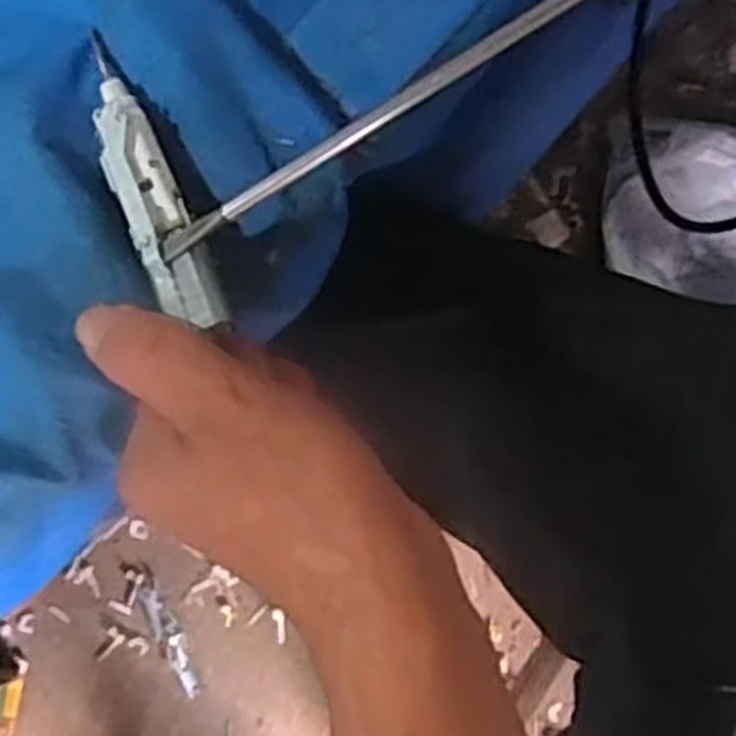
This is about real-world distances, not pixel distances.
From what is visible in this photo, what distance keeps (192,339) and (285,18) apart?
0.125 meters

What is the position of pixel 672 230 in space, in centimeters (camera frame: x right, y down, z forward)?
(28.4, -13.2, 97.4)

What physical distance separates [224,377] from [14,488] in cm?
8.1

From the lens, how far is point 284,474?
0.263m

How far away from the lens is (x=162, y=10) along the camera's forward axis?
31.7 cm

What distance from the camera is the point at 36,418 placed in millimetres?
306

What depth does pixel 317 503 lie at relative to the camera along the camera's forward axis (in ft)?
0.854

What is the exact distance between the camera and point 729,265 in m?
0.979

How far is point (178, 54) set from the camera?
31.6 cm

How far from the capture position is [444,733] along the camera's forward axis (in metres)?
0.248

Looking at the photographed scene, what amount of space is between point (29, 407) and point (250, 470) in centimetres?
8.5

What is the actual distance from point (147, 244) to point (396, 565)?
4.66 inches

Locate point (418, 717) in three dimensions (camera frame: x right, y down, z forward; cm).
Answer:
(1.1, 8.0, 24.6)

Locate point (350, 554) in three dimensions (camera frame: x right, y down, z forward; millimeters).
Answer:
(-5, 46, 257)

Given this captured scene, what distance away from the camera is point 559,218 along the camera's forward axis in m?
0.987

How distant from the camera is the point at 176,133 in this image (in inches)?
12.49
